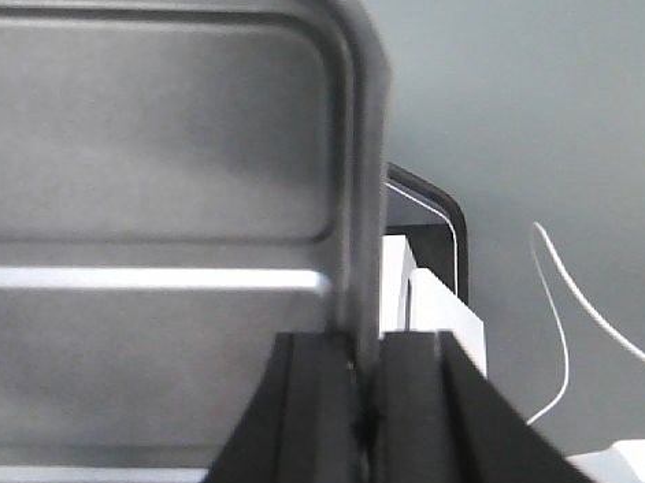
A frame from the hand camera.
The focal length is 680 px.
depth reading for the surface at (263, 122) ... 11 cm.
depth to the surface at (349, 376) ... 11 cm.
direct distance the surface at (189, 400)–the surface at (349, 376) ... 4 cm.
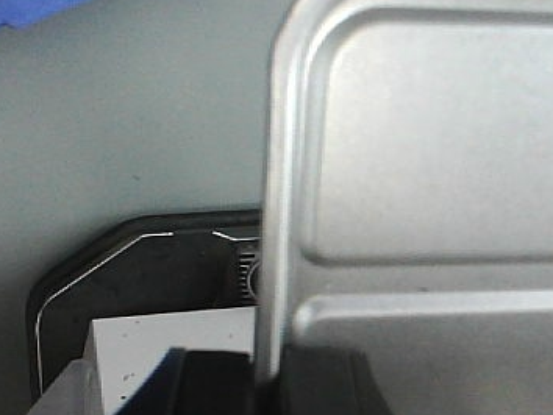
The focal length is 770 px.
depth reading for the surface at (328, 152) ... 12 cm.
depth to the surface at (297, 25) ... 12 cm.
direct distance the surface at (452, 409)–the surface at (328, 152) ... 6 cm.
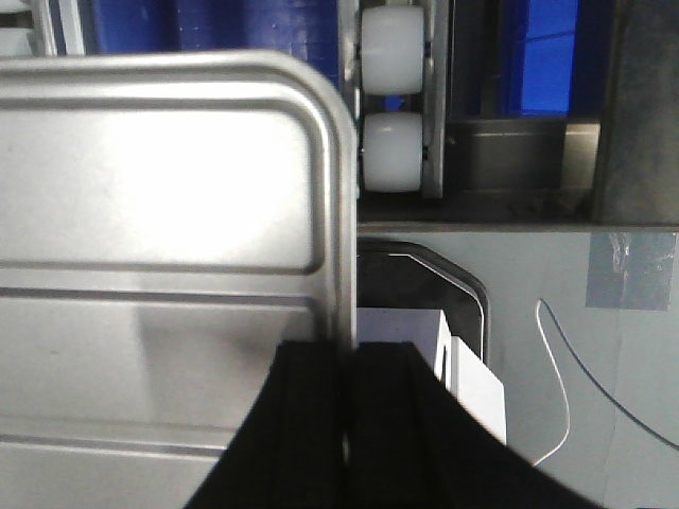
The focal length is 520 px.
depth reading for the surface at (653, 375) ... 90 cm.
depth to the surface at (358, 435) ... 8 cm.
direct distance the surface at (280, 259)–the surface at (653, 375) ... 100 cm.
